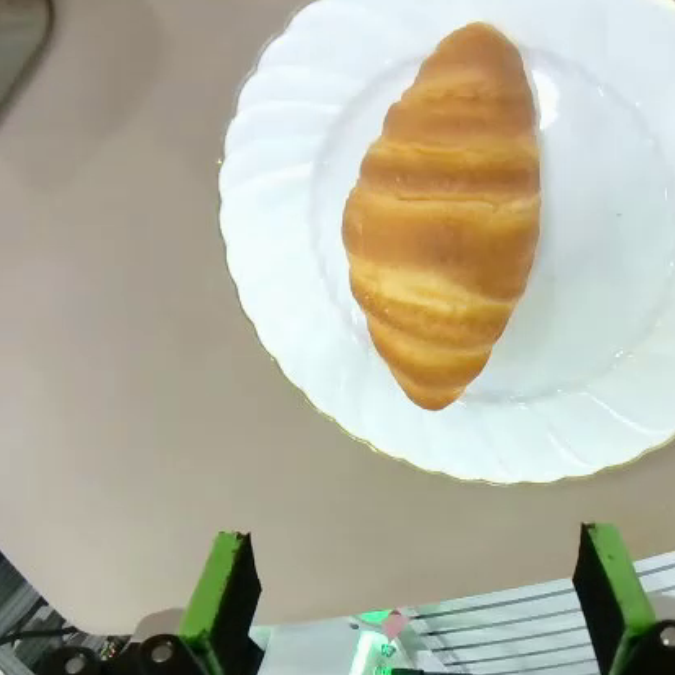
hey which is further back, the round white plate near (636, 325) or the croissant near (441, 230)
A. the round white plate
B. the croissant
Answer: A
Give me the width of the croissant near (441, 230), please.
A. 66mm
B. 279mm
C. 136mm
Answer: A
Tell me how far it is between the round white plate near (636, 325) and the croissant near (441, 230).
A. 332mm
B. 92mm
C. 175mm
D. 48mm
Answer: B
